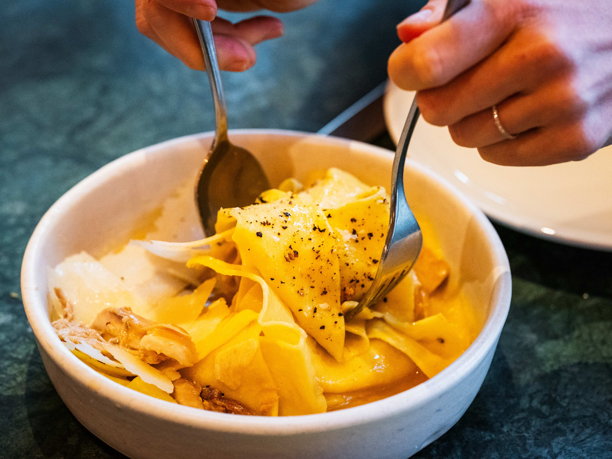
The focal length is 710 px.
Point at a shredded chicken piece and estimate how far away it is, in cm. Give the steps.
Location: (146, 337)
Edge pixels: (96, 317), (196, 355)
Size in pixels = √((196 − 96)² + (355 − 317)²) = 107 px
Physical size ≈ 4.1 cm
Depth = focal length × physical size ÷ size in pixels = 710 × 4.1 ÷ 107 = 27.2 cm
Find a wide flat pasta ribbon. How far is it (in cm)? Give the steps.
Location: (278, 346)
Edge pixels: (218, 260), (315, 412)
Size in pixels = √((315 − 218)² + (412 − 260)²) = 180 px
Physical size ≈ 6.6 cm
Depth = focal length × physical size ÷ size in pixels = 710 × 6.6 ÷ 180 = 26.0 cm
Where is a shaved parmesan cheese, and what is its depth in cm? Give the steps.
Location: (189, 248)
Edge pixels: (129, 244), (233, 244)
Size in pixels = 233 − 129 = 104 px
Physical size ≈ 4.4 cm
Depth = focal length × physical size ÷ size in pixels = 710 × 4.4 ÷ 104 = 30.0 cm
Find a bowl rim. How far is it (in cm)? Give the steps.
Location: (256, 423)
Edge pixels: (24, 298), (498, 335)
Size in pixels = √((498 − 24)² + (335 − 298)²) = 475 px
Physical size ≈ 15.8 cm
Depth = focal length × physical size ÷ size in pixels = 710 × 15.8 ÷ 475 = 23.6 cm
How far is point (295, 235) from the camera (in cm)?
28.6
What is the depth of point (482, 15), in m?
0.216
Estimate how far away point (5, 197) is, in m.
0.379
